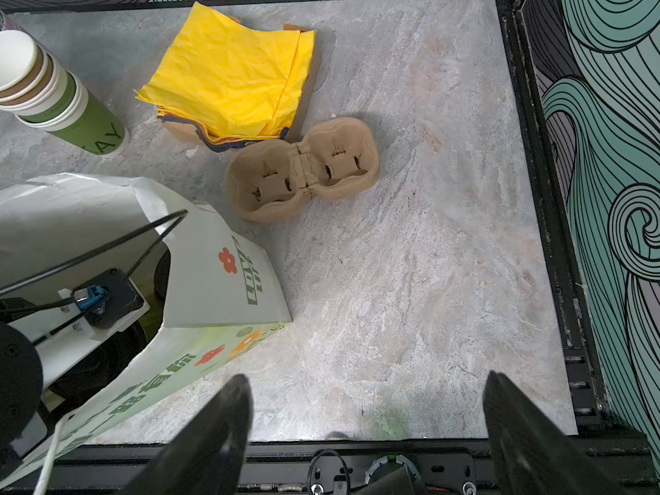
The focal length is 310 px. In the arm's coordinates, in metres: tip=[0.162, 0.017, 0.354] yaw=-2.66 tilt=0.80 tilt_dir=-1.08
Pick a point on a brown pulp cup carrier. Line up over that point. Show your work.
Brown pulp cup carrier: pixel (278, 173)
Spot straight below the gripper: (365, 345)
Gap right in the picture ≈ -0.136 m
Gap up in the picture ≈ 0.230 m
Picture right, in the arm's axes = (cos(yaw), sin(yaw)) = (cos(-2.66), sin(-2.66)) = (-0.886, -0.463)
Picture up, in the arm's axes = (-sin(yaw), cos(yaw)) = (0.463, -0.886)
Move = gap right × picture right + gap up × picture up = -0.136 × (-0.886, -0.463) + 0.230 × (0.463, -0.886) = (0.227, -0.141) m
New position = tip + move = (0.162, 0.017) + (0.227, -0.141) = (0.389, -0.124) m
Length of the move = √(0.227² + (-0.141)²) = 0.267 m
Lined up before moving (within 0.02 m)? 0.267 ≥ 0.02, so no
